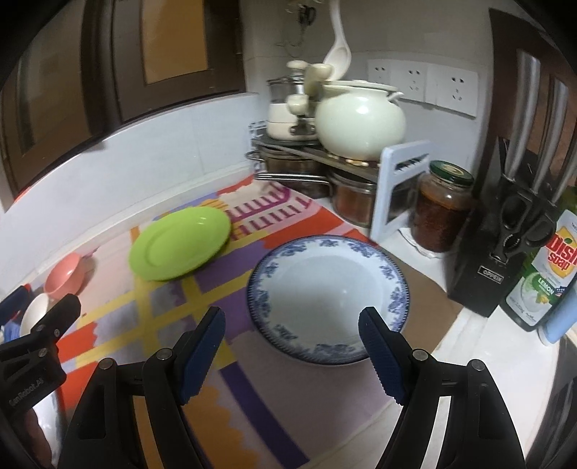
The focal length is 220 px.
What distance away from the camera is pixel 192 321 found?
268 mm

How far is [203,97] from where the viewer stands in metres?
0.45

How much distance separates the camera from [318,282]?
1.011 ft

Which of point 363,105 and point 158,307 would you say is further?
point 158,307

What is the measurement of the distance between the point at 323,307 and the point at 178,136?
18.90 inches

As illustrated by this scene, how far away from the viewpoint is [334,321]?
25.9cm

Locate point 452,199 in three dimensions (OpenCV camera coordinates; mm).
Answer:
(240, -73, 265)

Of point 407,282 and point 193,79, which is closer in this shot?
point 407,282

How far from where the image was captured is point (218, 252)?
1.228 ft

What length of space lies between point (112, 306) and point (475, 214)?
62.6cm

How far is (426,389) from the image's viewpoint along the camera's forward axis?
5.1cm

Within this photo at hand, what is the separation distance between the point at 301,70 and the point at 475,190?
1.375ft

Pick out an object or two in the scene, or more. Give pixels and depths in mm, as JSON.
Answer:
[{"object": "corner rack", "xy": [325, 159], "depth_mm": 348}, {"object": "blue-rimmed plate", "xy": [328, 296], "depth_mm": 290}, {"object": "jar", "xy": [444, 209], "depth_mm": 279}]

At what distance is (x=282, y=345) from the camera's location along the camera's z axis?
0.742ft

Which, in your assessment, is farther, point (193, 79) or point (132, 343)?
point (193, 79)

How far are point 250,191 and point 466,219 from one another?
47.7cm

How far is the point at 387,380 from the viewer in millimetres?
71

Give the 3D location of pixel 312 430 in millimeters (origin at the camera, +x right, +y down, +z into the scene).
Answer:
(20, 177, 163)
